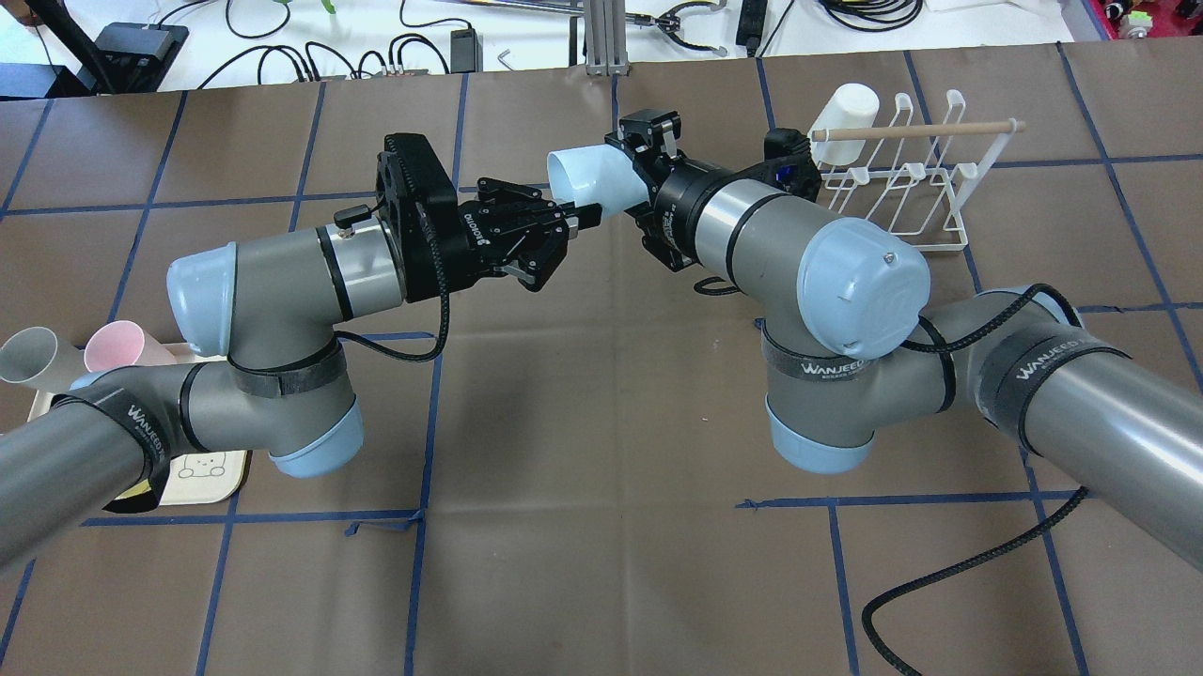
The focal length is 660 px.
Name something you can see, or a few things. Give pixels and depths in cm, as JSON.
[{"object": "cream white ikea cup", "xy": [852, 105], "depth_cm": 81.7}, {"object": "white cup drying rack", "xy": [949, 199], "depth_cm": 92.5}, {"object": "aluminium frame post", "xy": [607, 56], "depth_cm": 103.6}, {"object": "reacher grabber tool", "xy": [667, 19], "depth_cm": 121.7}, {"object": "black power adapter", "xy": [751, 19], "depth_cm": 118.8}]
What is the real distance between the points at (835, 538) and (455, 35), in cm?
106.7
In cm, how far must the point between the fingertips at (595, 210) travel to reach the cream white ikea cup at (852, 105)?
42.5
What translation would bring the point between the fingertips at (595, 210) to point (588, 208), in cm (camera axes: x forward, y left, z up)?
-1.5, 0.6, -0.1
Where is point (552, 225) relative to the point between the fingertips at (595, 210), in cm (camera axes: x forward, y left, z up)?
-3.2, 3.7, -1.9
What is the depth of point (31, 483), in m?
0.393
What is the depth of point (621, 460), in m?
0.809
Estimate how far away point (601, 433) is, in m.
0.828
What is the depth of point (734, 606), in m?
0.738
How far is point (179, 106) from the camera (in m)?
1.098
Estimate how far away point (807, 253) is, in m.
0.391
